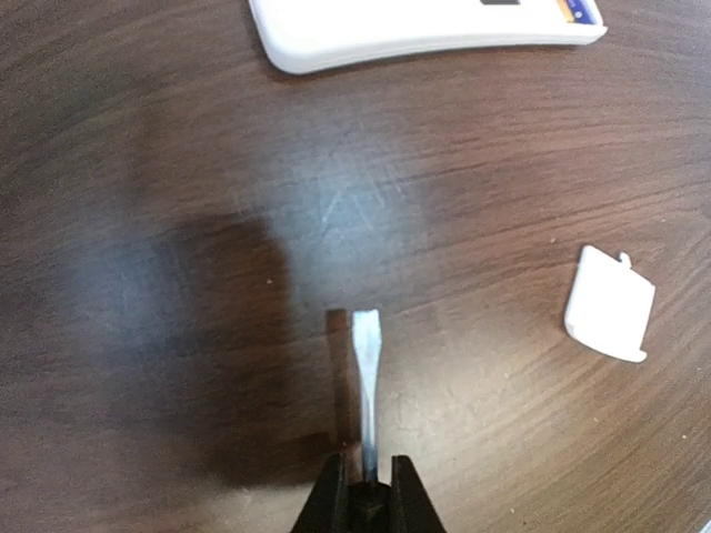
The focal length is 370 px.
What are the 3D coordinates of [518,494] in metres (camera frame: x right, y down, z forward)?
(0.061, 0.087, 0.124)

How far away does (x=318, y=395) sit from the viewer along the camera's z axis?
10.6cm

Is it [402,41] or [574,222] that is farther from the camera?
[574,222]

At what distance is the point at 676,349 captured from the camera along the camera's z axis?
0.14 meters

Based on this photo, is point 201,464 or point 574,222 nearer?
point 201,464

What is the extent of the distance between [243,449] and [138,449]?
0.116ft

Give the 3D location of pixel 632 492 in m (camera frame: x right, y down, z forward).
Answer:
(0.143, 0.115, 0.142)

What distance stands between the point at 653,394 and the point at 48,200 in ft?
0.84

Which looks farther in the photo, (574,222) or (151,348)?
(574,222)

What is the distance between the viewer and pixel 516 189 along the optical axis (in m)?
0.12

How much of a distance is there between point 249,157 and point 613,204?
0.14m

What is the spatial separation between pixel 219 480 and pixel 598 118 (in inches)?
7.56

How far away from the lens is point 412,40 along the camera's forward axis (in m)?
0.09

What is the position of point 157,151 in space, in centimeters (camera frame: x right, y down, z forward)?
(-6.0, -3.6, 9.2)

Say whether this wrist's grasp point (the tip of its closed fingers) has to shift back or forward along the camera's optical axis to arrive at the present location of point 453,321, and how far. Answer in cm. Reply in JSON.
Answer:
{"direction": "forward", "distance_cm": 2.0}

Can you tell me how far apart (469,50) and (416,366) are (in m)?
0.11

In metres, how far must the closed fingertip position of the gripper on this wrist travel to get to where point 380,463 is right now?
0.02

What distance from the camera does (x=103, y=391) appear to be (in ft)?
0.30

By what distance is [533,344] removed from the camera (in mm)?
120

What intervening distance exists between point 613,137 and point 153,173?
169mm

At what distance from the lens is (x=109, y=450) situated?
93 mm

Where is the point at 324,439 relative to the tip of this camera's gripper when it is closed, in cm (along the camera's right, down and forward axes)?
(-1.3, -0.4, 1.4)

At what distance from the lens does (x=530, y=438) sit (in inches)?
4.82

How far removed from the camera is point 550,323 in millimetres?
121

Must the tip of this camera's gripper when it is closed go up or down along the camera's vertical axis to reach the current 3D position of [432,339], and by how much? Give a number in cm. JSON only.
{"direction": "up", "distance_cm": 3.4}
